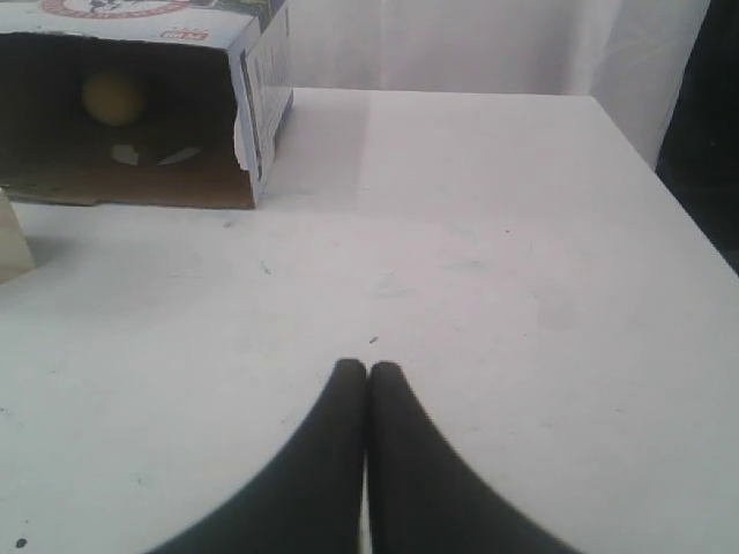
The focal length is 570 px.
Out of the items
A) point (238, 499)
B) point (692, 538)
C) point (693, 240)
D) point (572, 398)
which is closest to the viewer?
point (238, 499)

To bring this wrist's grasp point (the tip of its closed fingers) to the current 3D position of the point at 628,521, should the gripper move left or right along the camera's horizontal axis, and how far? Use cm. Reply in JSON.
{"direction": "right", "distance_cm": 11.9}

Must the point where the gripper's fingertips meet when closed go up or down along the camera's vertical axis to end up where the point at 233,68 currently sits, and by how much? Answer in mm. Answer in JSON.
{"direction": "up", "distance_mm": 161}

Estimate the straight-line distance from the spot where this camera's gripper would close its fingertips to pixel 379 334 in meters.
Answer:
0.23

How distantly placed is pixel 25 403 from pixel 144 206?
0.20 meters

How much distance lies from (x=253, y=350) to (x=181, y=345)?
4.3 cm

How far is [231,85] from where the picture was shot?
1.312 feet

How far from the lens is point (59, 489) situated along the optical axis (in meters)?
0.27

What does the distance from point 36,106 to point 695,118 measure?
776 mm

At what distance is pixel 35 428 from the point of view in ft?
0.97

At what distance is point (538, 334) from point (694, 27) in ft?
1.89

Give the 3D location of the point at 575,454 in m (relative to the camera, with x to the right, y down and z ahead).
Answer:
(0.104, 0.101, 0.288)

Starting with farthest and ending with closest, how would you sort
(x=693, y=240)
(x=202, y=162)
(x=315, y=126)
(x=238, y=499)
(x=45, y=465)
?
(x=315, y=126) → (x=202, y=162) → (x=693, y=240) → (x=45, y=465) → (x=238, y=499)

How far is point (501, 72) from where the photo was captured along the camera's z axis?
2.483ft

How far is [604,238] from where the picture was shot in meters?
0.45

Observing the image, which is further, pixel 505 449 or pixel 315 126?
pixel 315 126

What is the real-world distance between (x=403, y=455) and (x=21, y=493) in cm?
26.2

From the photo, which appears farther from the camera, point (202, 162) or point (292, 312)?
point (202, 162)

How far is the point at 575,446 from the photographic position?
0.29 metres

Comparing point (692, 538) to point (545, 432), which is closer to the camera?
point (692, 538)

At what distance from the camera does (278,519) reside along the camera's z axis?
2.51 inches

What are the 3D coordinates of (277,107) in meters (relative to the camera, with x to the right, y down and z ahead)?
(-0.087, -0.140, 0.551)

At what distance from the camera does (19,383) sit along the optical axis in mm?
318

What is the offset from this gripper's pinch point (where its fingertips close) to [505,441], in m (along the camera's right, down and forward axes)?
(0.071, 0.065, 0.172)

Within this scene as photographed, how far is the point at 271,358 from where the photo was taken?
0.34m

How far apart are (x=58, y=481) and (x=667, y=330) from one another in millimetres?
353

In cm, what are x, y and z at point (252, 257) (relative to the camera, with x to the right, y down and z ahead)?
(-8.4, 0.4, 41.5)
